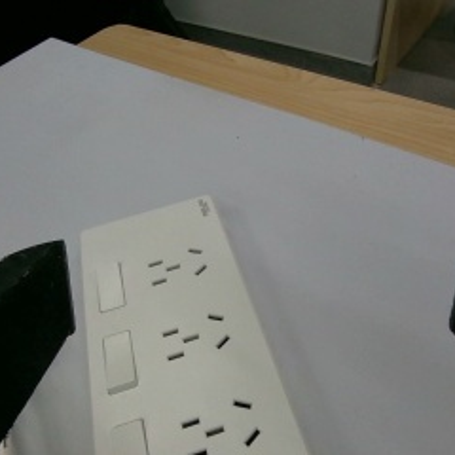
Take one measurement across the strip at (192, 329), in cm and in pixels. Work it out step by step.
Real size ≈ 8.6 cm
Edge pixels: (88, 337), (260, 324)
Apparent size = √((260 − 88)² + (337 − 324)²) = 172 px
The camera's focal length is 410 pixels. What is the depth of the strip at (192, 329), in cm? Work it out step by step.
Depth = focal length × real size / apparent size = 410 × 8.6 / 172 = 20.5 cm
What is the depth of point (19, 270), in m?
0.078
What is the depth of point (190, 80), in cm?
43.5
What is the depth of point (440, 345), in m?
0.206
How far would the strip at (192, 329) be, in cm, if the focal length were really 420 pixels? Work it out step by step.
Depth = focal length × real size / apparent size = 420 × 8.6 / 172 = 21.0 cm
